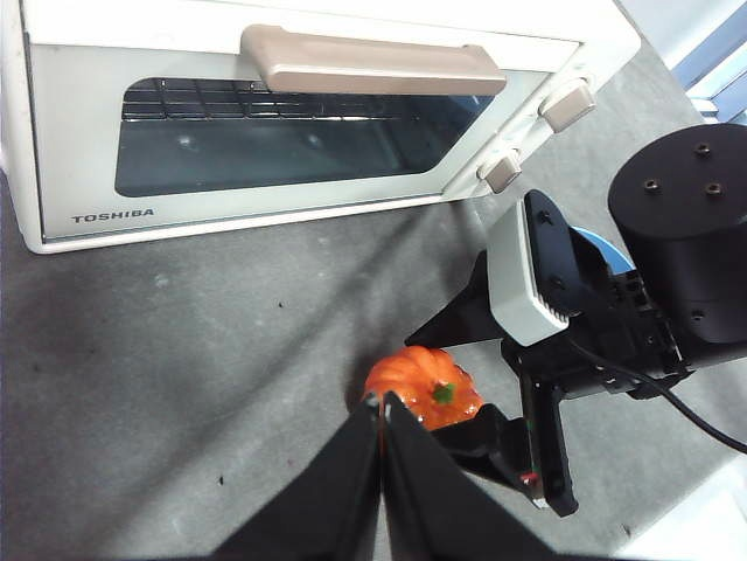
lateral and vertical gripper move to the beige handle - 0.4 cm to the left and 7.9 cm up
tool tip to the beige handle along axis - 14.4 cm
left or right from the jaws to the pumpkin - right
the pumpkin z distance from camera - 33.7 cm
